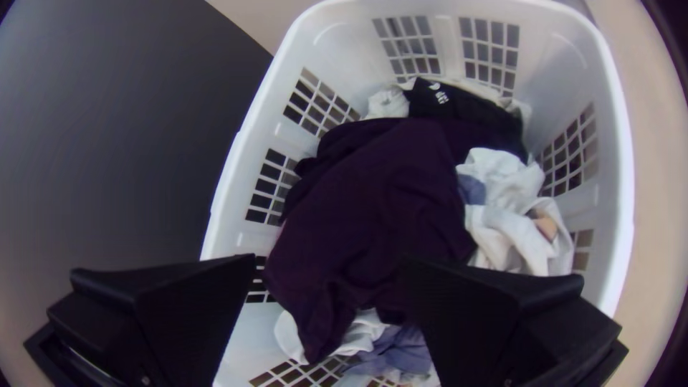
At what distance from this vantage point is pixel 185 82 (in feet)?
1.799

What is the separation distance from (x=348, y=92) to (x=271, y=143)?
172 mm

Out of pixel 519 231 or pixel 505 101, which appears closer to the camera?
pixel 519 231

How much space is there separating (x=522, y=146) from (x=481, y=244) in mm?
159

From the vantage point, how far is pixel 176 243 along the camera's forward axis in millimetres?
611

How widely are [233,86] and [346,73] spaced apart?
0.461m

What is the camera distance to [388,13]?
9.82 inches

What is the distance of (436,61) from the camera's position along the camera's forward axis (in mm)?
295

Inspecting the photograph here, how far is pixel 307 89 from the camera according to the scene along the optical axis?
32.4 centimetres

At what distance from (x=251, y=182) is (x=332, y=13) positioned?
0.851 ft

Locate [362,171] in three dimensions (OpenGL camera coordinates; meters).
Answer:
(0.034, 0.025, -0.229)

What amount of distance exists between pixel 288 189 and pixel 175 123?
449mm

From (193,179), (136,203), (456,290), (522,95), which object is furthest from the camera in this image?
(193,179)

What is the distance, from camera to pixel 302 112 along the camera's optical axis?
1.081 ft

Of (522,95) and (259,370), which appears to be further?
(259,370)

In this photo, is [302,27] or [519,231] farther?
[302,27]

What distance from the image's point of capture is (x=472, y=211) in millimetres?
191

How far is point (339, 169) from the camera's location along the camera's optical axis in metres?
0.240

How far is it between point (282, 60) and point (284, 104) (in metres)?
0.060

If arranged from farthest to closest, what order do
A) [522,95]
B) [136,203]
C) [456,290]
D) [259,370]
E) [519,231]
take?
1. [136,203]
2. [259,370]
3. [522,95]
4. [519,231]
5. [456,290]

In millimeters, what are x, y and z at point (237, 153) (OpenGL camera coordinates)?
(-103, 53, -272)

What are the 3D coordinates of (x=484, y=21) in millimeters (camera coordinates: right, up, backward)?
(185, 208, -188)

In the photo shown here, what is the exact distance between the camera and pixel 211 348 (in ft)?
0.214
